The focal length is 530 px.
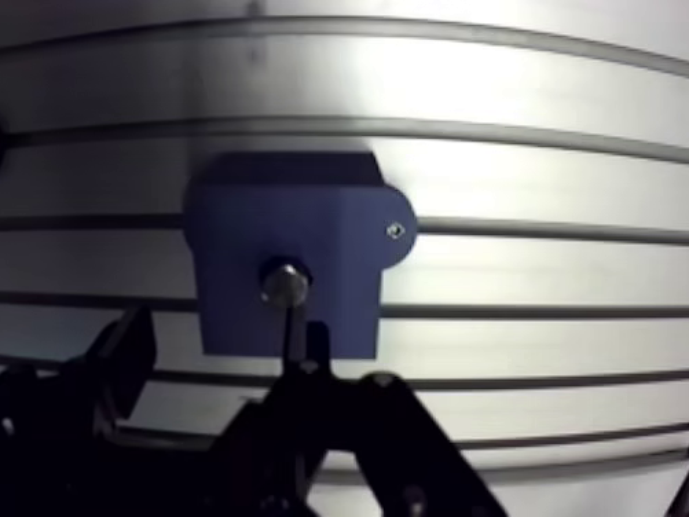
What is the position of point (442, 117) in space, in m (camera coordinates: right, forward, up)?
(0.048, 0.249, 0.069)

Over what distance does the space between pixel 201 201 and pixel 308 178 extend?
4.2 centimetres

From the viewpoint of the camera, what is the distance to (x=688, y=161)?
26.2 centimetres

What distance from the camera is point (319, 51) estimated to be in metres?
0.237

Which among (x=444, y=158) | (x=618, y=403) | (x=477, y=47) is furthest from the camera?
(x=618, y=403)

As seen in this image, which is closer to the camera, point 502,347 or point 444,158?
point 444,158

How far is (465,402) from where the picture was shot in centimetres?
31.4

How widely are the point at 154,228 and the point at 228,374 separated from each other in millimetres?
101

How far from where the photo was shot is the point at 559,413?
0.319 metres

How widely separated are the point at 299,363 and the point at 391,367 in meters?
0.176

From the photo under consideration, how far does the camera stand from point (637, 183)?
0.261 metres

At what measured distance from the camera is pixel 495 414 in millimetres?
318

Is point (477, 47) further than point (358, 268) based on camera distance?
Yes

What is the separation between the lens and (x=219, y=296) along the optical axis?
20.4cm

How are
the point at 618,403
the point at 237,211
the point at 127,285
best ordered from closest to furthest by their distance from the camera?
the point at 237,211 < the point at 127,285 < the point at 618,403

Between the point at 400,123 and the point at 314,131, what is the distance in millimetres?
43

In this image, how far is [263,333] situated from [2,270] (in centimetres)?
19.5

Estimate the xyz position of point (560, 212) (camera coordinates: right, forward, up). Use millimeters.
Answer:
(117, 268, 25)

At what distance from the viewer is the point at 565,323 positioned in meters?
0.294

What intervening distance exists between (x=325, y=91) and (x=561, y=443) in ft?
0.914

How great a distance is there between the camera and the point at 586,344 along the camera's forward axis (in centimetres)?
29.9

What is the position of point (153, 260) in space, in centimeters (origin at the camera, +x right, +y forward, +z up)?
(-10.5, 27.8, -0.1)

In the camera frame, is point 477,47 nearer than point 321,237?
No
